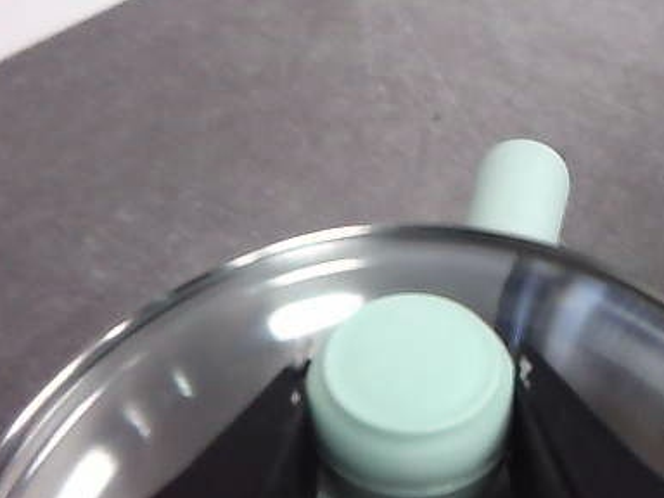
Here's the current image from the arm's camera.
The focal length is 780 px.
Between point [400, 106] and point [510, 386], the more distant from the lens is point [400, 106].
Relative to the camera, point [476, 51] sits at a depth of 21.8 inches.
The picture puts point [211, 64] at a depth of 21.9 inches.
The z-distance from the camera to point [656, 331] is 6.4 inches.
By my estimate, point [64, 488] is 6.2 inches from the camera.
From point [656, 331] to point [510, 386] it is 2.9 inches.
